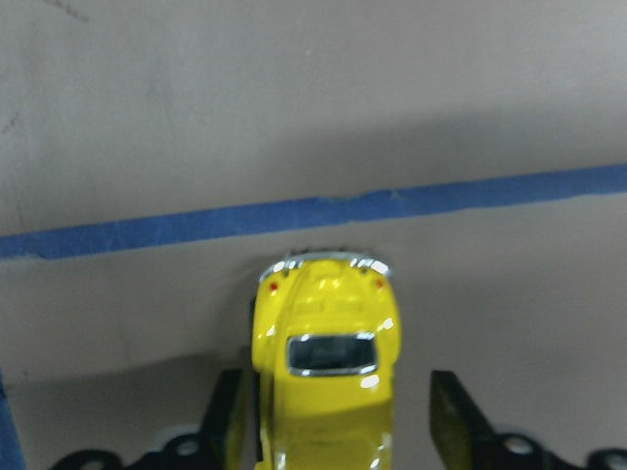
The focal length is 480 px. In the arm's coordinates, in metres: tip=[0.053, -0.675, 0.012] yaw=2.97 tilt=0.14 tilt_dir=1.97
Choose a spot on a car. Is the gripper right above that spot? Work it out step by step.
Car: at (326, 327)
Where the gripper would land: (335, 395)
Gap right in the image ≈ -0.004 m
Gap up in the image ≈ 0.029 m
Image right, in the arm's axes = (cos(yaw), sin(yaw)) = (cos(2.97), sin(2.97)) = (-0.985, 0.171)
Image up, in the arm's axes = (-sin(yaw), cos(yaw)) = (-0.171, -0.985)
Move = gap right · image right + gap up · image up = -0.004 · (-0.985, 0.171) + 0.029 · (-0.171, -0.985) = (-0.001, -0.029) m
Goal = tip + move = (0.053, -0.675) + (-0.001, -0.029) = (0.052, -0.704) m
Distance to move = √((-0.001)² + (-0.029)²) = 0.029 m
Lined up (within 0.02 m)? 0.029 ≥ 0.02, so no
